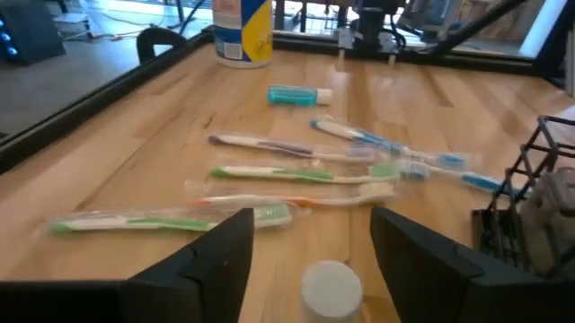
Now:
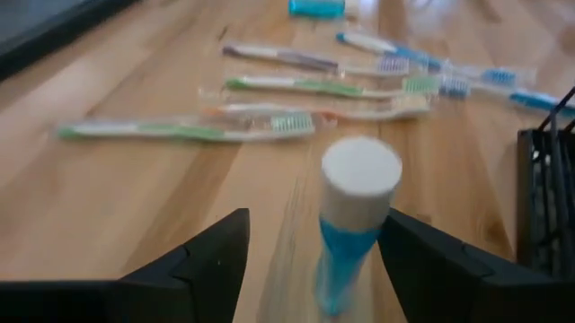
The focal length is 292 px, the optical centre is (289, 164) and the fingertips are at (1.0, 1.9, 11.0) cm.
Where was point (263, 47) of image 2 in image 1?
[245, 135]
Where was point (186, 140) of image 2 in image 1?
[173, 231]
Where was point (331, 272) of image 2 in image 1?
out of view
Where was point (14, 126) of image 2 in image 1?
[7, 221]
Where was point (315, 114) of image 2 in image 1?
[292, 202]
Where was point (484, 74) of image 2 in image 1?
[439, 158]
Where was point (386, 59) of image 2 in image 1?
[354, 147]
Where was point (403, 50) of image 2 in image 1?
[369, 136]
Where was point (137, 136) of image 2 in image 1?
[127, 229]
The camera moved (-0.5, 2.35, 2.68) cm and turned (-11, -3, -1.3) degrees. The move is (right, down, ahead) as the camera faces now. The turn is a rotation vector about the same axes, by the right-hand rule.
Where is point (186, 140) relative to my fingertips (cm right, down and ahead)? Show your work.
In image 1: (173, 231)
Lens distortion: small
Corrected for the turn = (173, 231) rotated by (11, 3, 1.3) degrees = (192, 171)
Shift in y = 171 - 140 = 31 px
Pixels from centre = 171 - 164 = 7 px
Depth = (focal length × move down - pixels from centre × move ahead) / shift = (292 × 2.35 - 7 × 2.68) / 31 = (686.2 - 18.76) / 31 = 667.44 / 31 = 21.5 cm
Right of the camera = (x - centre x) × depth / focal length = (186 - 289) × 21.5 / 292 = -7.6 cm
Down from the camera = (y - centre y) × depth / focal length = (140 - 164) × 21.5 / 292 = -1.8 cm
From the fingertips = (right, down, depth) - fingertips = (-7.6, -1.8, 21.5) - (1.0, 1.9, 11.0) = (-8.6, -3.7, 10.5) cm
Between the fingers? no
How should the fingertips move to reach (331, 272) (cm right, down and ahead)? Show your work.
In image 1: out of view, so can't triangulate
Estimated depth ≈ 11.1 cm
Right of the camera = (x - centre x) × depth / focal length = (331 - 289) × 11.1 / 292 = 1.6 cm
Down from the camera = (y - centre y) × depth / focal length = (272 - 164) × 11.1 / 292 = 4.1 cm
From the fingertips = (right, down, depth) - fingertips = (1.6, 4.1, 11.1) - (1.0, 1.9, 11.0) = (0.6, 2.2, 0.1) cm
Between the fingers? no
